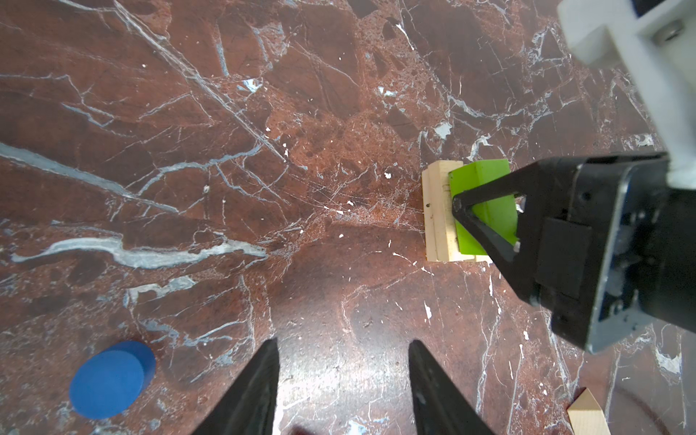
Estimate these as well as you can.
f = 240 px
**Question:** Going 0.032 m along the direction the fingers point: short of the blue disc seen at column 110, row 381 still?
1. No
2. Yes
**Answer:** 1.

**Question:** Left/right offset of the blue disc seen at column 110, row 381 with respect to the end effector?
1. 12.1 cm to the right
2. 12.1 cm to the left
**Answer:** 2.

